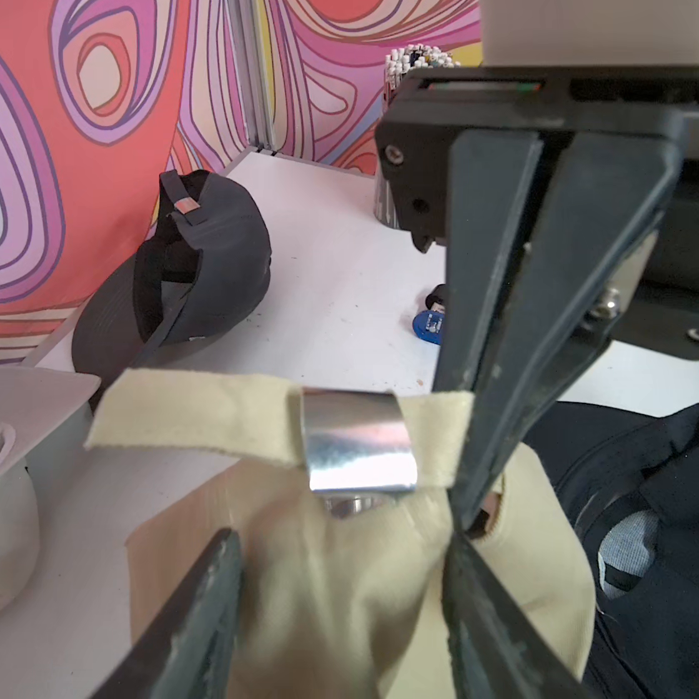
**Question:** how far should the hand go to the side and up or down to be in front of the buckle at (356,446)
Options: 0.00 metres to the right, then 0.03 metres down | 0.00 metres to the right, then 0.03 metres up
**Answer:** 0.00 metres to the right, then 0.03 metres up

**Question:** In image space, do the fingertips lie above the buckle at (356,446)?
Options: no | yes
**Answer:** no

